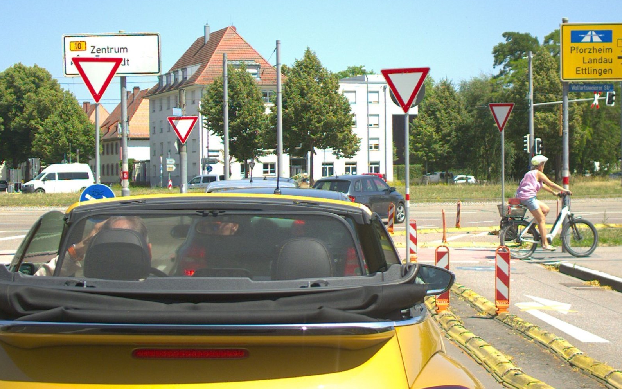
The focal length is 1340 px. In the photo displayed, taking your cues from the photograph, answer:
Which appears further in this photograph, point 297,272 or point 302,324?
point 297,272

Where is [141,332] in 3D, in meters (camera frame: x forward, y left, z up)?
(3.61, 0.46, -0.37)

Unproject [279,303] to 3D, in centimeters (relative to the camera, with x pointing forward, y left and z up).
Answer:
(381, 9, -31)

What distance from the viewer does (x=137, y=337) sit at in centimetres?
363

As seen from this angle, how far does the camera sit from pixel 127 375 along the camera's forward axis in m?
3.48

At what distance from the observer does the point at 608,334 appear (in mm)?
13333

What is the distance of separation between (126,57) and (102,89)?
13.7 ft

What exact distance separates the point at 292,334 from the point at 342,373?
217 mm

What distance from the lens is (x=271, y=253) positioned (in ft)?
15.3

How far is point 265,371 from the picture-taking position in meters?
3.48

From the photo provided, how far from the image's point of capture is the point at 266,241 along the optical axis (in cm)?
466

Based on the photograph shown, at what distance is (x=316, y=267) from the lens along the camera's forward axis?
15.2 feet

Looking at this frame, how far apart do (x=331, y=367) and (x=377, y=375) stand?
5.0 inches

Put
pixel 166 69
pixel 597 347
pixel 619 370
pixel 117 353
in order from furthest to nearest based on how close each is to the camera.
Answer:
pixel 166 69, pixel 597 347, pixel 619 370, pixel 117 353

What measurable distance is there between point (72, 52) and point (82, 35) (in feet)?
2.15

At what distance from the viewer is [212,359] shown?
3.33 m

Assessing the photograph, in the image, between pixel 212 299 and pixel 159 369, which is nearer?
pixel 159 369

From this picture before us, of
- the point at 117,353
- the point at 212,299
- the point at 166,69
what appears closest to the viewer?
the point at 117,353

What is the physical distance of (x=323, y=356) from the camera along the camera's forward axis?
133 inches

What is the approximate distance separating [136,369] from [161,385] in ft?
0.31

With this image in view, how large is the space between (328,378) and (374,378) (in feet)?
0.47

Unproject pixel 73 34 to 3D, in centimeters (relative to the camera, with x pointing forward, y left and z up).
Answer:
(2498, 444, 297)

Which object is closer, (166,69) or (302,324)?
(302,324)
